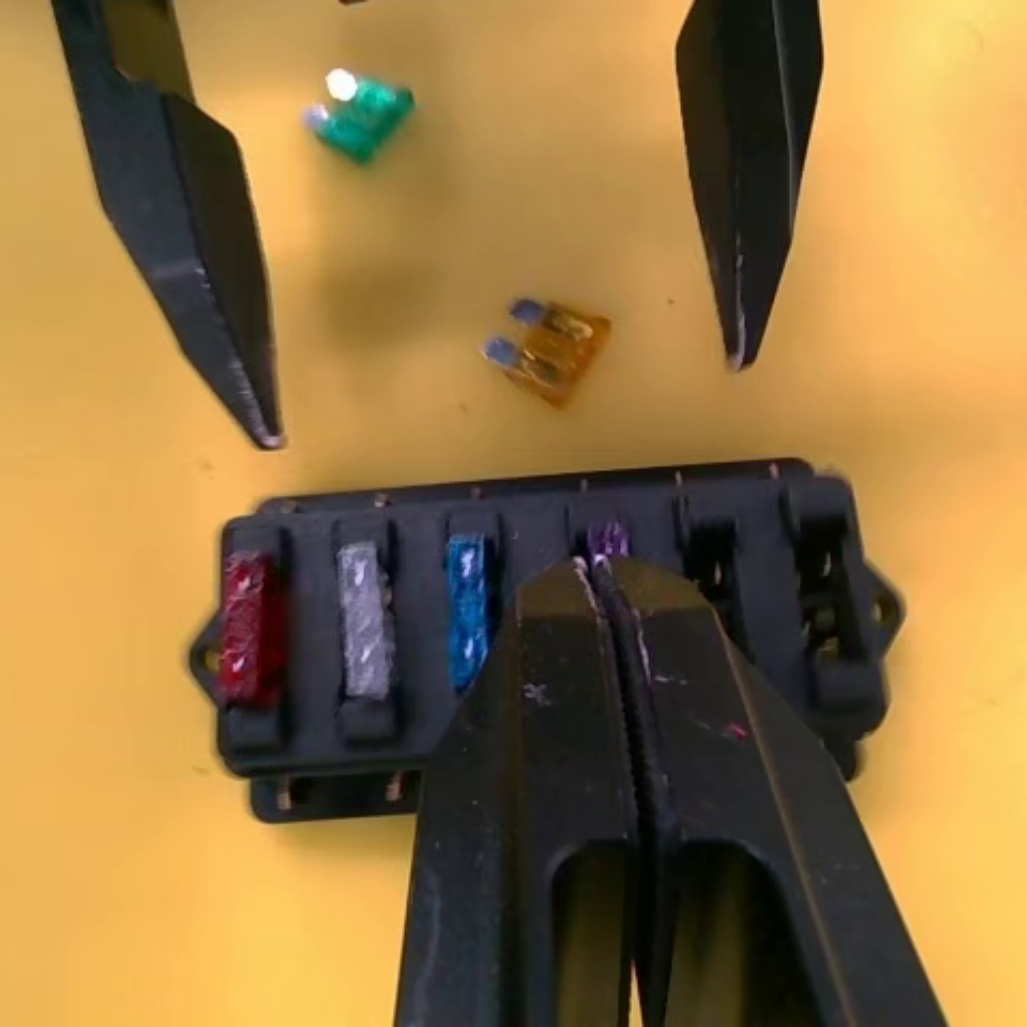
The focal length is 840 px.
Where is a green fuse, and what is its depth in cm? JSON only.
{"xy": [362, 118], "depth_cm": 16.1}
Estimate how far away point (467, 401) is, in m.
0.147
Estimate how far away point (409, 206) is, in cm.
16.0
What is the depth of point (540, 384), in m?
0.147
